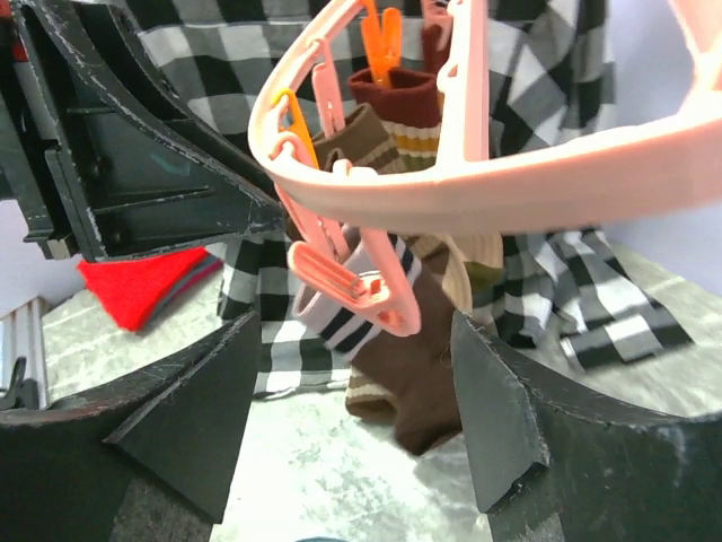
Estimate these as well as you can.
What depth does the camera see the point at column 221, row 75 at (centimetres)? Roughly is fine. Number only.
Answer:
43
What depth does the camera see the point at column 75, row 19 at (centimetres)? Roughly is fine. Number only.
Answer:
16
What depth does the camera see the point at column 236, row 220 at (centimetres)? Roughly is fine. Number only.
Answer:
21
